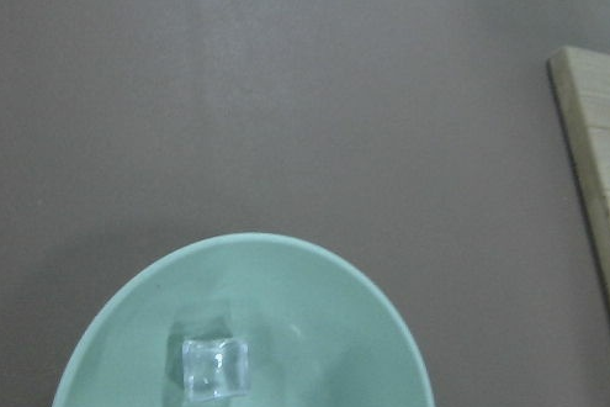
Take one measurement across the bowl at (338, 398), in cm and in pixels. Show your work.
True size: about 12.3 cm
Edge pixels: (74, 352), (419, 352)
Size in the image = 419 - 74 = 345 px
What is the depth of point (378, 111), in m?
0.331
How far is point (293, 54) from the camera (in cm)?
32.0
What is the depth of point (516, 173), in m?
0.358
